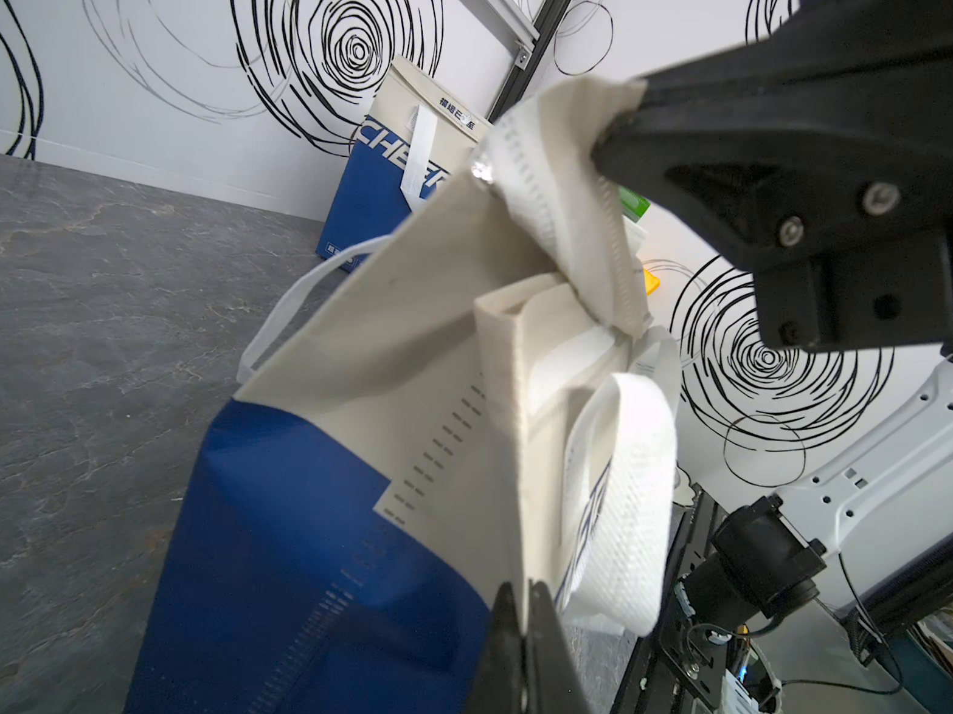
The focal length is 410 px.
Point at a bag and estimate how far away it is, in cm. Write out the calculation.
Pixel: (392, 178)
Edge pixels: (321, 255), (445, 89)
Apparent size = sqrt((445 - 321)**2 + (255 - 89)**2) = 207 px
Real size ~ 26.6 cm
Depth = focal length * real size / apparent size = 410 * 26.6 / 207 = 52.7 cm
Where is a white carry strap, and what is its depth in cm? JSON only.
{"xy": [424, 117], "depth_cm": 52.3}
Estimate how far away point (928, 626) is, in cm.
64.2
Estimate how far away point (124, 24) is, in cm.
42.9
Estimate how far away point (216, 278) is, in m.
0.430
